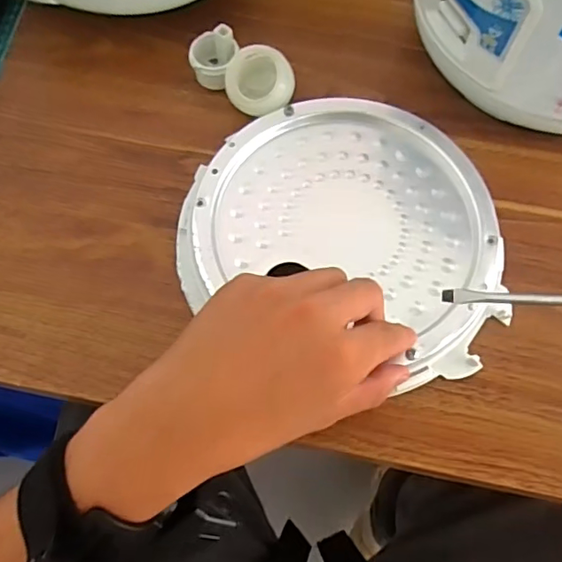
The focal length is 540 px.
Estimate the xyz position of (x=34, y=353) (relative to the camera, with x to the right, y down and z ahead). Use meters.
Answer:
(-0.144, 0.042, 0.313)

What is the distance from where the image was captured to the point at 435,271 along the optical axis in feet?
1.063

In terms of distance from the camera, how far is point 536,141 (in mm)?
373

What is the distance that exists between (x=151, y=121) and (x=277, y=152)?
0.319ft

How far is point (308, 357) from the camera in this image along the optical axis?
0.226 m

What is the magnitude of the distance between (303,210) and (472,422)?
0.158 m

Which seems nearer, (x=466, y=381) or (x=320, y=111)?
(x=466, y=381)

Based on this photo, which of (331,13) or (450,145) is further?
(331,13)

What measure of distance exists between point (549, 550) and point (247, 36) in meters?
0.456

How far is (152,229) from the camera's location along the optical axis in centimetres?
34.3

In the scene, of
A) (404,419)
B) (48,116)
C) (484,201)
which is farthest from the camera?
(48,116)

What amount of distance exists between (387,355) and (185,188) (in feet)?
0.589

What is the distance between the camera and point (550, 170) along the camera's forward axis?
36.6 centimetres

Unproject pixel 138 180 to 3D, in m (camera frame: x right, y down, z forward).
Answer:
(-0.095, -0.067, 0.357)

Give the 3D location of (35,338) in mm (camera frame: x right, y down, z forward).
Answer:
(-144, 34, 317)

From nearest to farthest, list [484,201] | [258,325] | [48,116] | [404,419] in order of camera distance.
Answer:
[258,325] → [404,419] → [484,201] → [48,116]

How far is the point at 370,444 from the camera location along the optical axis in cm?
29.5

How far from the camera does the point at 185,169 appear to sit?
0.360 metres

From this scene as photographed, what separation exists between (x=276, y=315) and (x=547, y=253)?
0.209 meters

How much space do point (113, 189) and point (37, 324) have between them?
3.91 inches

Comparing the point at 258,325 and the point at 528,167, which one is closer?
the point at 258,325

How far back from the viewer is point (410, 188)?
343 millimetres

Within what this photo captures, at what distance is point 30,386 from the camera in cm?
30.7
